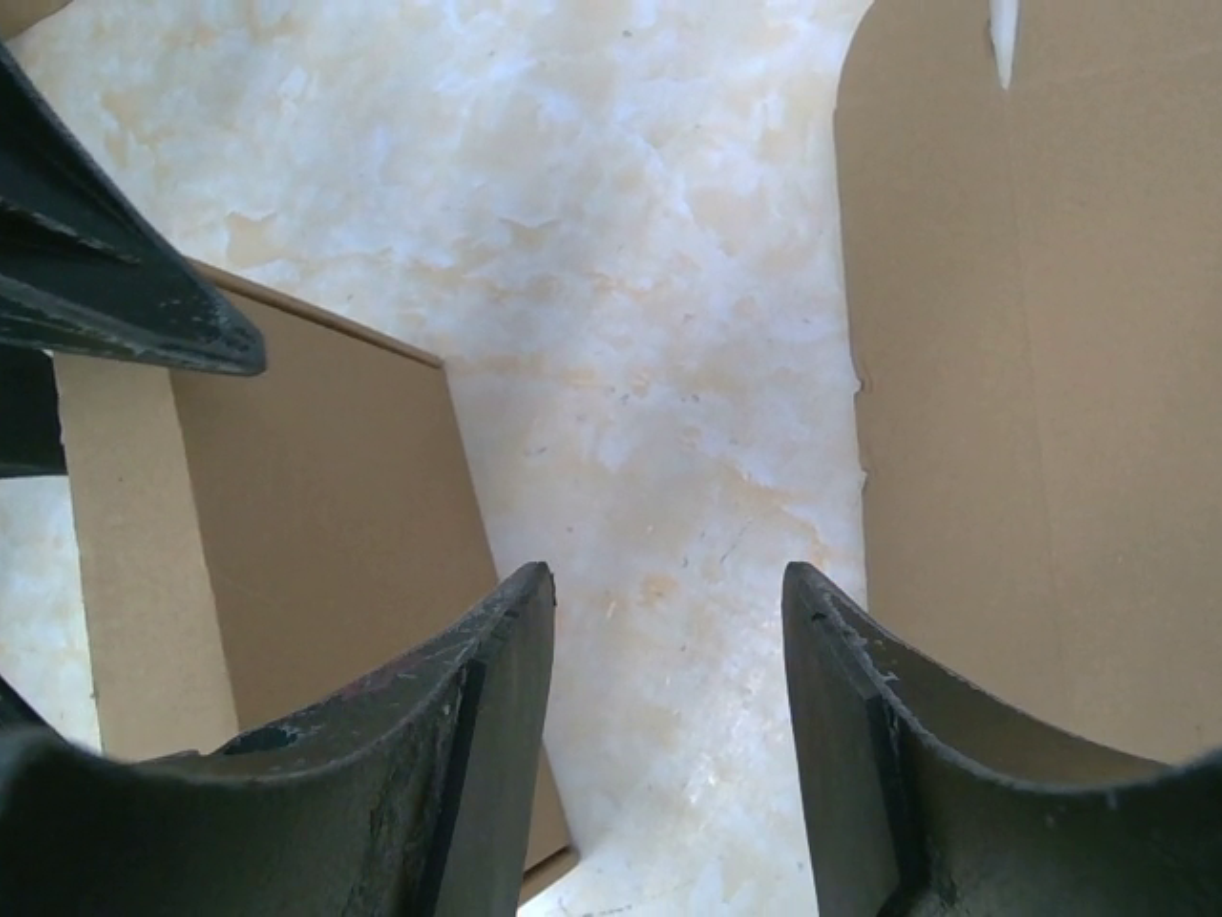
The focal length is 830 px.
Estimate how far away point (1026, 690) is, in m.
0.26
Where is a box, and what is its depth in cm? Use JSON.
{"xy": [281, 535], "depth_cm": 22.5}
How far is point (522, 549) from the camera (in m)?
0.32
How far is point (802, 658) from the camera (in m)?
0.13
